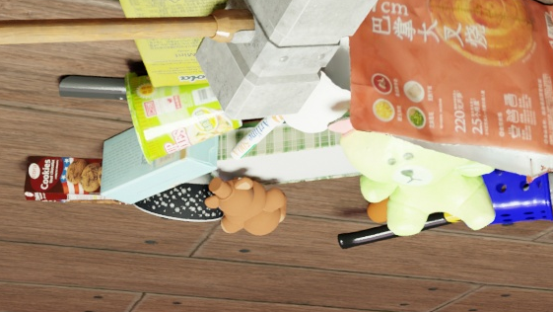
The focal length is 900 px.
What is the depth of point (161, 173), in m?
1.075
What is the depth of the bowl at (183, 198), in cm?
118.5
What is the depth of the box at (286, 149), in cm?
112.8
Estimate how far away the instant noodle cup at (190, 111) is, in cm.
96.2
